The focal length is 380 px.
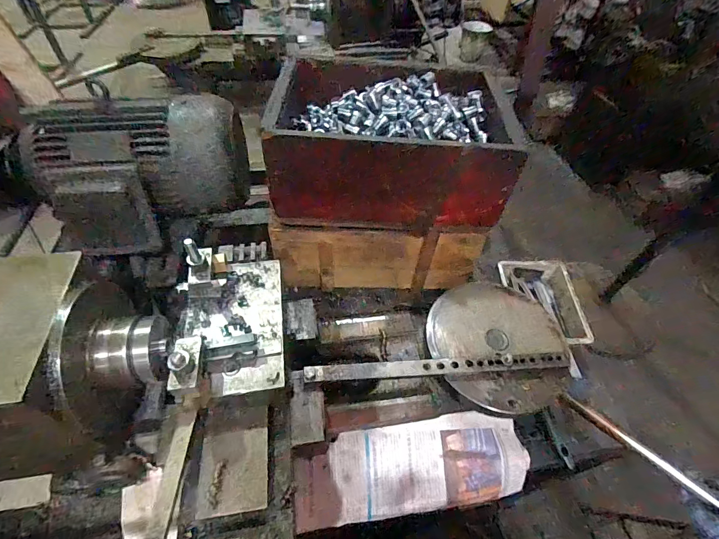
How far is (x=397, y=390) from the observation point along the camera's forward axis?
19.62 inches

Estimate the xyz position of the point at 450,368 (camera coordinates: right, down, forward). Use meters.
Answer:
(0.113, 0.123, 0.468)

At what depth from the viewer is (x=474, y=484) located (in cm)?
51.9

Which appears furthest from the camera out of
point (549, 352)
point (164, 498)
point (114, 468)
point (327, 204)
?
point (327, 204)

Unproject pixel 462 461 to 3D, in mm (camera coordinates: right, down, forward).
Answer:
(143, 268, 523)

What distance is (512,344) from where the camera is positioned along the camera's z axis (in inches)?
19.72

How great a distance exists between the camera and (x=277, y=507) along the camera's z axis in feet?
1.24

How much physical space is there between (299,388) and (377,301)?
0.29 metres

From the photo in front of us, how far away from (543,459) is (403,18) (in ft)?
3.71

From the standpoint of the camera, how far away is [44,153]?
538 millimetres

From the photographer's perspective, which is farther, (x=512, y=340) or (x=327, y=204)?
(x=327, y=204)

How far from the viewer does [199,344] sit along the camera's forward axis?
1.255ft

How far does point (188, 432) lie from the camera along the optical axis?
386 mm

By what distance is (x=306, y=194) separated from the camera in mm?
564

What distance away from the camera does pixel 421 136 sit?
54.6 cm

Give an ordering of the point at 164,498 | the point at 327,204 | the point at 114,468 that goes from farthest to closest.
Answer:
the point at 327,204, the point at 114,468, the point at 164,498

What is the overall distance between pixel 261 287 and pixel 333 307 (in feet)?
0.75

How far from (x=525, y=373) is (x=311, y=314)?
287 mm

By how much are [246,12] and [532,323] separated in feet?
3.73

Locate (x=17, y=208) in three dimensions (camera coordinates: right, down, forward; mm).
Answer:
(-538, -97, 591)

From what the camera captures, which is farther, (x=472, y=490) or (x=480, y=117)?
(x=480, y=117)

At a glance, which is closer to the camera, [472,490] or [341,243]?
[472,490]

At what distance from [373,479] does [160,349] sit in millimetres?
324
